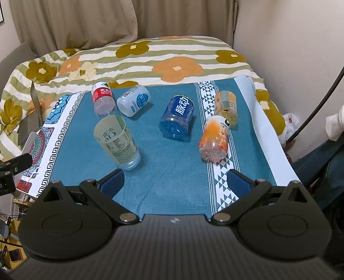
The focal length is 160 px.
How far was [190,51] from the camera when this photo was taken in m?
1.015

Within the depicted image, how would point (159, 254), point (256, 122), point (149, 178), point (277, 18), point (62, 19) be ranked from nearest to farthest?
1. point (159, 254)
2. point (149, 178)
3. point (256, 122)
4. point (277, 18)
5. point (62, 19)

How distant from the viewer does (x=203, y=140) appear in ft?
1.023

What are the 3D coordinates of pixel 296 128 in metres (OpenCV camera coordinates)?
(0.660, -0.020, 0.684)

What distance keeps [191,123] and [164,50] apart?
0.832 m

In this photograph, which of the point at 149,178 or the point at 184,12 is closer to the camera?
the point at 149,178

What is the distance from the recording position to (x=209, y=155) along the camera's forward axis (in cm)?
31.0

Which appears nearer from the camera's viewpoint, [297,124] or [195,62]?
[297,124]

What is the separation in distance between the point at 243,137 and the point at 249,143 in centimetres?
2.3

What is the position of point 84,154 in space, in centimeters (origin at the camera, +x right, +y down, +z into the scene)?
(-22.7, 5.5, 35.5)

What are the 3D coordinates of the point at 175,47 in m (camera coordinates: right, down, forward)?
(0.009, -0.609, 1.046)

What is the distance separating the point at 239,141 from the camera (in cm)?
36.0

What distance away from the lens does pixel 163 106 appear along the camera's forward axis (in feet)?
1.450

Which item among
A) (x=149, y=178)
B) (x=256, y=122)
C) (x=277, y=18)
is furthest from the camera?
(x=277, y=18)

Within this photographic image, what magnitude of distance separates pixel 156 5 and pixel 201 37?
0.507 meters

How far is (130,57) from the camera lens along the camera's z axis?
1.005 meters

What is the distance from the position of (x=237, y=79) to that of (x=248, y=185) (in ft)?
1.633

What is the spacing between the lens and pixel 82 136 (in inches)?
15.31

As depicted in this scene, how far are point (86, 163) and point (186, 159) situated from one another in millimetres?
238

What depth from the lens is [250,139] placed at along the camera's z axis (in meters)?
0.358

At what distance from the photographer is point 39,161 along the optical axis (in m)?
0.337

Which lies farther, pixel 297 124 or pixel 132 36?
pixel 132 36

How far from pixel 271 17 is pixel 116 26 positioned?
124.7cm
